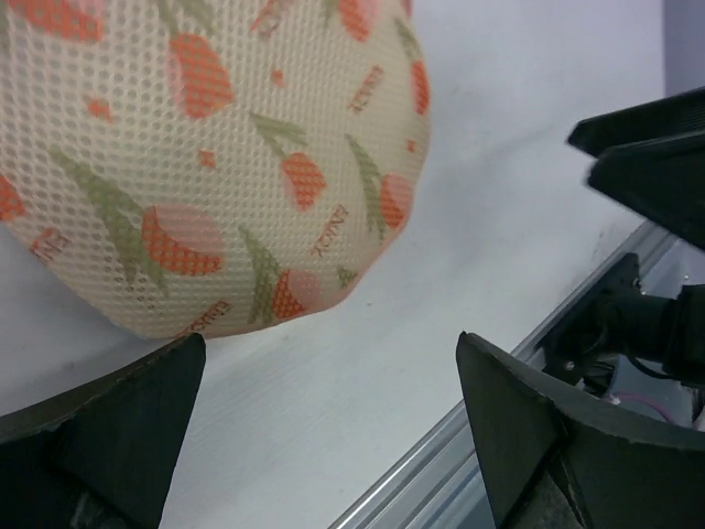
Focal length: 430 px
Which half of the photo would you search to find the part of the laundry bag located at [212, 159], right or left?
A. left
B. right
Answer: A
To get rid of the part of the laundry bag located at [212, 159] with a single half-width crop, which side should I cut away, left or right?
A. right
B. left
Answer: B
